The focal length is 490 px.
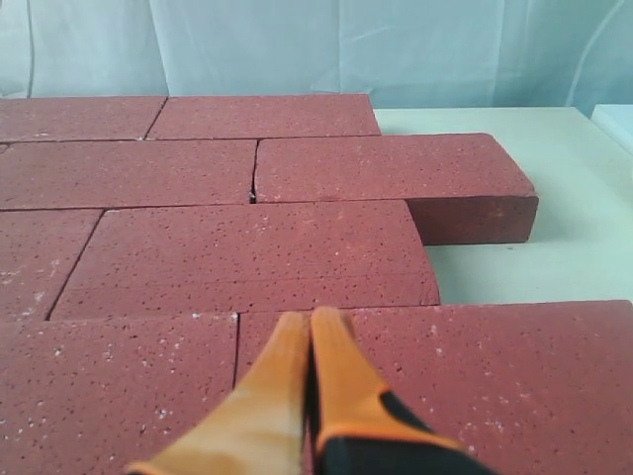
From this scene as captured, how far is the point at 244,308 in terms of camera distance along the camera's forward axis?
29.7cm

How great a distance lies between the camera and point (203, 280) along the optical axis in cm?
31.6

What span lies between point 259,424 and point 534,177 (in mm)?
512

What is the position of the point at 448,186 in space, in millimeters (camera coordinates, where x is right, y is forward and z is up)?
(112, 410, 25)

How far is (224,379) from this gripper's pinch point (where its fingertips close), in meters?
0.150

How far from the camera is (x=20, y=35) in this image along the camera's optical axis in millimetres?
662

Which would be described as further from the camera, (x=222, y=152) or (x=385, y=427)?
(x=222, y=152)

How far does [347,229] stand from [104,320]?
0.569 feet

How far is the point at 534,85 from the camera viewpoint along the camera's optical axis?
69.6cm

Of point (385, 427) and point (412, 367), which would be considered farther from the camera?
point (412, 367)

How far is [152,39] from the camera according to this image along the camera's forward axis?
2.168ft

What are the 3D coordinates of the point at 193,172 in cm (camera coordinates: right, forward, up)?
(-10.7, 43.0, 3.9)

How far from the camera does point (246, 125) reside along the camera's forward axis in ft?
1.678

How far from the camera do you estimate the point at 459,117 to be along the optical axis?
64.6 cm

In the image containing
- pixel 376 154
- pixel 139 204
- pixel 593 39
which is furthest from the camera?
pixel 593 39

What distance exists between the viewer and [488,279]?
0.391 meters

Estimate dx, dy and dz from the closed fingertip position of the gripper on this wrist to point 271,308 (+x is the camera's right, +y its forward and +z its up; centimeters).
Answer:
(-2.6, 17.7, -2.4)

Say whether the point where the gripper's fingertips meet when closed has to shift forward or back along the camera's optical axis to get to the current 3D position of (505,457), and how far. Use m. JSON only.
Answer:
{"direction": "forward", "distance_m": 0.102}

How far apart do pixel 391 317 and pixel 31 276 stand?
23.3 centimetres

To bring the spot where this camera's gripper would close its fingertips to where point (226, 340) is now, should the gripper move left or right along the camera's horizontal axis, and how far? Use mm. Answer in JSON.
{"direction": "left", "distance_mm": 49}

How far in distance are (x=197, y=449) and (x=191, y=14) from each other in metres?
0.666

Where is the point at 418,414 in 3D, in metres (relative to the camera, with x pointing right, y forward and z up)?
(0.051, 0.240, -0.097)

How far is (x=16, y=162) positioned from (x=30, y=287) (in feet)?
0.593

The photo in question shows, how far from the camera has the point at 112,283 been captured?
31.2 cm

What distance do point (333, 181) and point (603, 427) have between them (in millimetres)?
257

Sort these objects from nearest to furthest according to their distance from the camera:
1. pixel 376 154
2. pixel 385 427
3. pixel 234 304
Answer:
pixel 385 427 → pixel 234 304 → pixel 376 154

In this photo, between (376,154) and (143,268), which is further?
(376,154)
